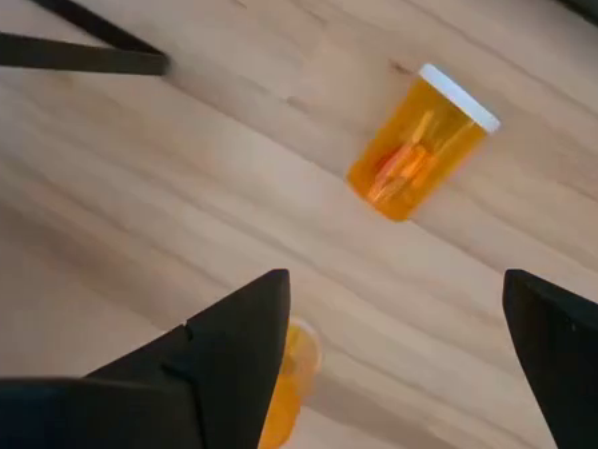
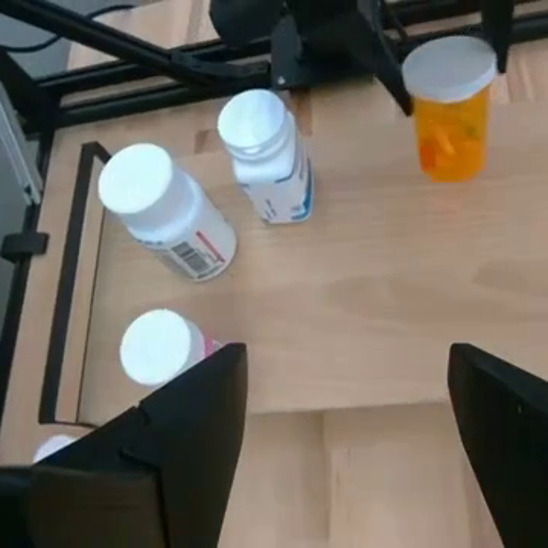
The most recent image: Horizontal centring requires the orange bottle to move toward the left.
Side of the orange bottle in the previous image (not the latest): right.
